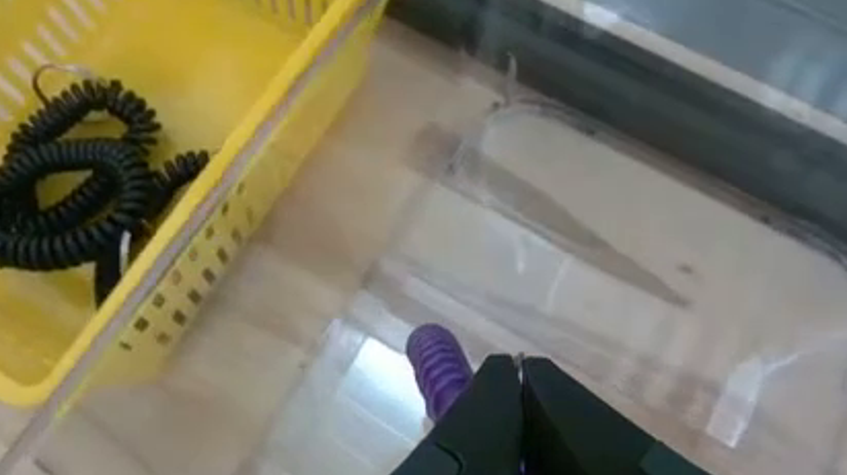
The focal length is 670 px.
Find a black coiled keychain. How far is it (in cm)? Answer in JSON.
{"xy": [29, 237], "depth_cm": 18.4}
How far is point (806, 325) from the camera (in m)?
0.202
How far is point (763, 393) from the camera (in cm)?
19.5
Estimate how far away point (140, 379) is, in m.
0.186
